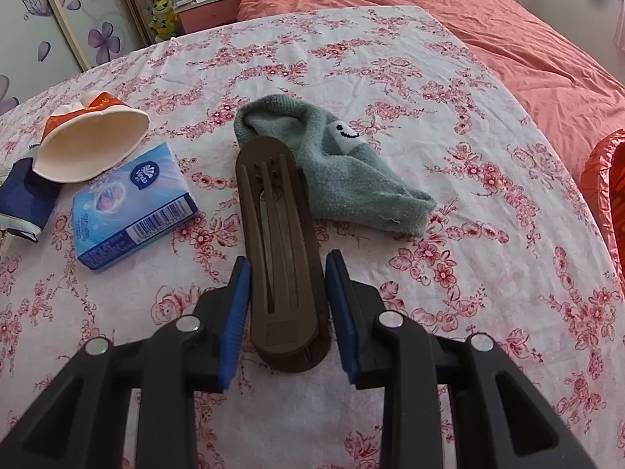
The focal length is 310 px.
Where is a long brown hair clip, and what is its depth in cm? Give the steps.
Location: (281, 226)
Endpoints: (246, 257), (318, 251)
Apparent size = sqrt((318 - 246)**2 + (257 - 251)**2) = 72 px
Real size ~ 2.8 cm
Depth = focal length * real size / apparent size = 310 * 2.8 / 72 = 12.1 cm
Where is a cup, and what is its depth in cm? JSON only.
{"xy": [91, 146], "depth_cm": 18.1}
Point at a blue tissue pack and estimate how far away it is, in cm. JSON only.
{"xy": [136, 206], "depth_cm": 14.4}
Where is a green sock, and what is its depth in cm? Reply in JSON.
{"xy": [341, 166], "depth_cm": 13.2}
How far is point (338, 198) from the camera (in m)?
0.128
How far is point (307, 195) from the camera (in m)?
0.134
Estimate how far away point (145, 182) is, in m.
0.153
